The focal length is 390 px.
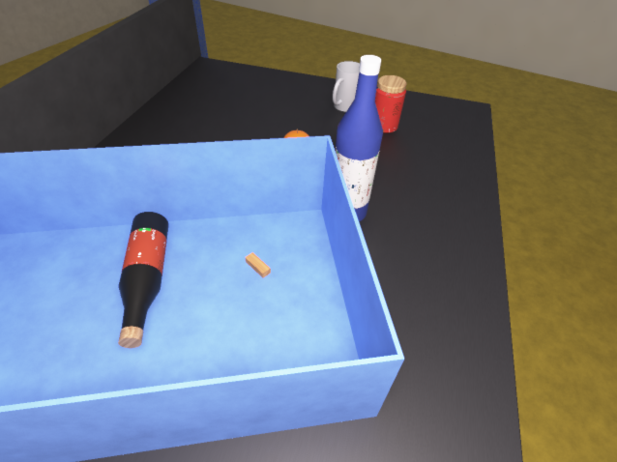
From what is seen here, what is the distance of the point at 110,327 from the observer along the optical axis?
22.93 inches

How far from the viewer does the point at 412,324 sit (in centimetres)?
60.8

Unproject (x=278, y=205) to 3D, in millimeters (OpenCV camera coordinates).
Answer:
(-59, -50, 749)

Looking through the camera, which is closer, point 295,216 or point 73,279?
point 73,279

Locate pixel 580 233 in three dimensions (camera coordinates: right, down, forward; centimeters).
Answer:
(131.6, 1.0, 187.7)

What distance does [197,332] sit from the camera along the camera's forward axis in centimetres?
58.1

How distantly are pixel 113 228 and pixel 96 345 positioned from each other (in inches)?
9.38

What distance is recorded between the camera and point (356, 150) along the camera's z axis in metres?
0.632

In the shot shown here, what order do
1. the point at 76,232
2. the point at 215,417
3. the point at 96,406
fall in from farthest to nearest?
the point at 76,232 > the point at 215,417 > the point at 96,406

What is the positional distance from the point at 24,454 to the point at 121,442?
99 mm

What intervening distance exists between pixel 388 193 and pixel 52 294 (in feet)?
2.086

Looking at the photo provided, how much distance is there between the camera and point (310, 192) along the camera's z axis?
0.738m

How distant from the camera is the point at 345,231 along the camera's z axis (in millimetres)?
576

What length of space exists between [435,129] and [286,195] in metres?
0.497

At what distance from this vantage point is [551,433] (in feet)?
4.093

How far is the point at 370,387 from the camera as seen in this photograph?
43.1 cm

